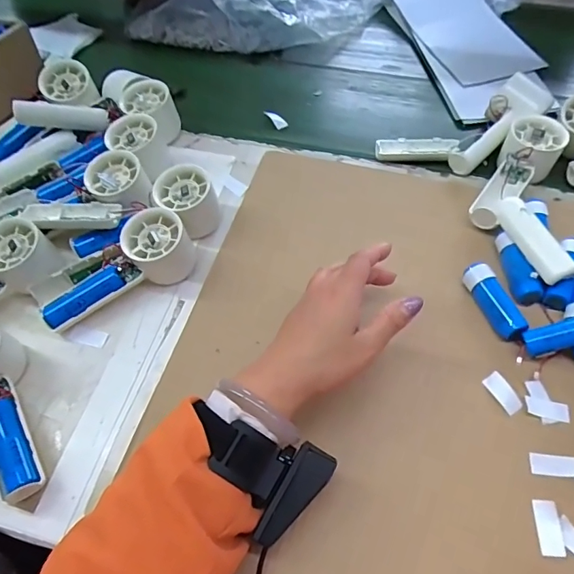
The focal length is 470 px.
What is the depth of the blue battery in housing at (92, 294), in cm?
43.3
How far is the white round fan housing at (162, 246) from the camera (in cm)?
44.6
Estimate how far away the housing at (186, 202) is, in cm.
47.4
